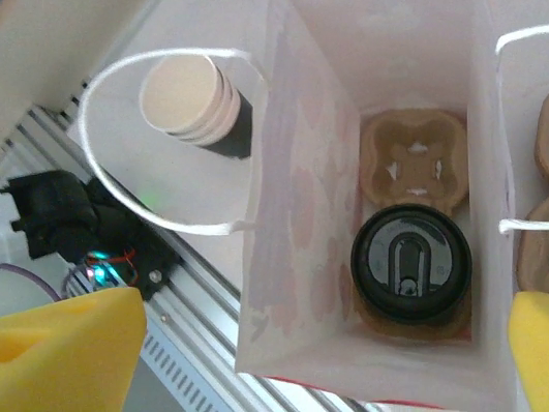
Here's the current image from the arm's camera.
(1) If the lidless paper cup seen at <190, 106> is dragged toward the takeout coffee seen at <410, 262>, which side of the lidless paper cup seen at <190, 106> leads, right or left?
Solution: Right.
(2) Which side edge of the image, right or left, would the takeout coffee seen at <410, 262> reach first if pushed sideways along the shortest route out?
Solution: Right.
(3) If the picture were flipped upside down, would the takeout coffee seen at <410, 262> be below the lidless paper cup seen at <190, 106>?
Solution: No.
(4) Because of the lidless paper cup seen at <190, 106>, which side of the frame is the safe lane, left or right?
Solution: Right.
